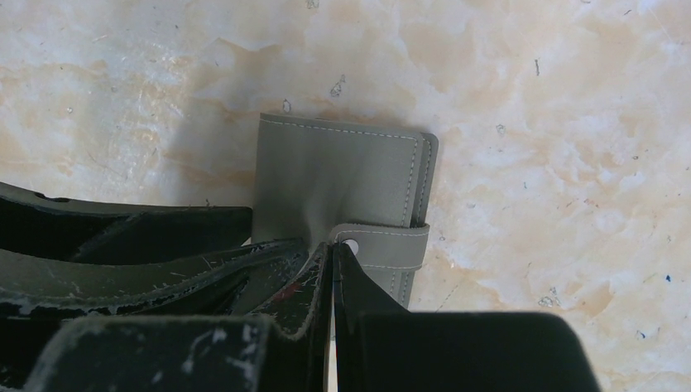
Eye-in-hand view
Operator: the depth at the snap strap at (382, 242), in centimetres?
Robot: 16.1
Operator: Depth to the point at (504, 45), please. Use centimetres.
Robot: 16.0
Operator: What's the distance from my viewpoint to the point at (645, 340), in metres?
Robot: 0.193
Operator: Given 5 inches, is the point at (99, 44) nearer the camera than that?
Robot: No
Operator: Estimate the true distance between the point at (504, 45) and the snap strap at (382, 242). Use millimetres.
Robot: 104
